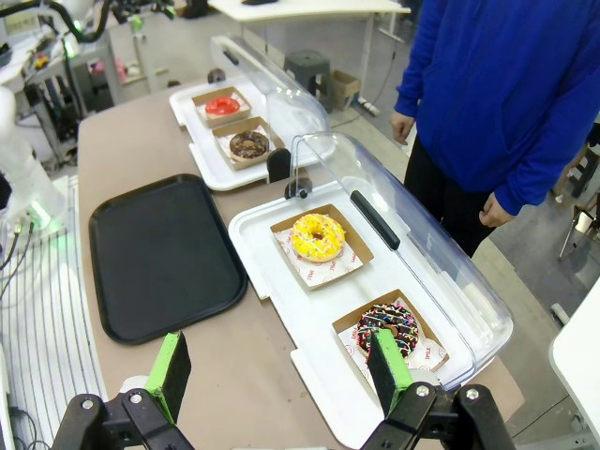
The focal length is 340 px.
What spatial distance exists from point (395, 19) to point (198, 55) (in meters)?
2.210

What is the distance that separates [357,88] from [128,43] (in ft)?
5.862

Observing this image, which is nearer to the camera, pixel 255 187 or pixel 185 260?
pixel 185 260

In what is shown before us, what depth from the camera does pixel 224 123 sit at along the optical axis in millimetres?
824

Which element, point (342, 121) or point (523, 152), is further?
point (342, 121)

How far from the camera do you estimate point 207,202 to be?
0.673 meters

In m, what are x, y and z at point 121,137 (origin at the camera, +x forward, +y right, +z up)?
(0.816, -0.490, 0.258)

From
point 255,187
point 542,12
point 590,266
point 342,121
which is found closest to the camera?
point 542,12

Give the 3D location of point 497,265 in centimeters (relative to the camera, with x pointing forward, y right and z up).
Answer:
(149.2, 98.0, -16.9)

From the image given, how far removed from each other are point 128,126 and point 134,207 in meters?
0.343

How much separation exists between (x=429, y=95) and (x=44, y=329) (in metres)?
1.039

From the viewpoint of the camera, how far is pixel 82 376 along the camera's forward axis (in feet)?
1.736

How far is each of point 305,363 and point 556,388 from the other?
1.384 m

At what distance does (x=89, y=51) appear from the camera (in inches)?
49.54

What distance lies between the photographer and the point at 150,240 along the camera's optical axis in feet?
1.996

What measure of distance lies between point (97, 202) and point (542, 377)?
1.731m

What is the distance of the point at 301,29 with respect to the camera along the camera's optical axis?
110.60 inches

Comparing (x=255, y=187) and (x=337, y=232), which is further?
(x=255, y=187)

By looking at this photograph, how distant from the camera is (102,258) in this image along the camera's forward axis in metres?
0.580

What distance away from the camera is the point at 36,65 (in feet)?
3.984

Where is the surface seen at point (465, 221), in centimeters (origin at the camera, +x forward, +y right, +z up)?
(83.8, 44.2, 2.7)

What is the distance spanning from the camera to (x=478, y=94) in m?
0.551

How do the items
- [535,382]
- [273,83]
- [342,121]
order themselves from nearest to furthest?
1. [273,83]
2. [535,382]
3. [342,121]
